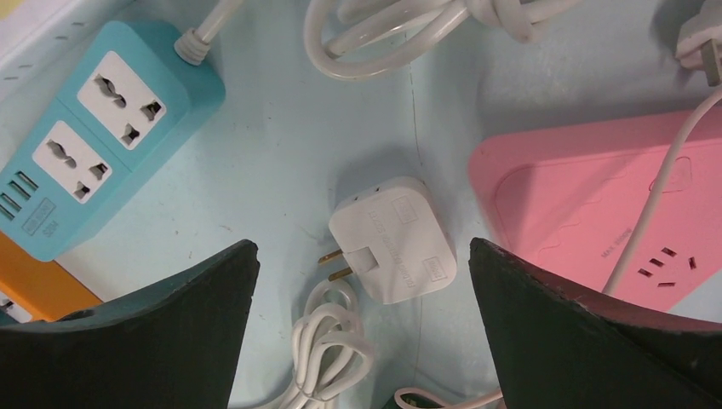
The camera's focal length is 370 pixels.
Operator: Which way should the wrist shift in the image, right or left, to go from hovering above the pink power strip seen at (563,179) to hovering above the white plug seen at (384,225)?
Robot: Left.
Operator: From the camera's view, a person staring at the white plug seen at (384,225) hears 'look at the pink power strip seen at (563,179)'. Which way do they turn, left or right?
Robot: Right.
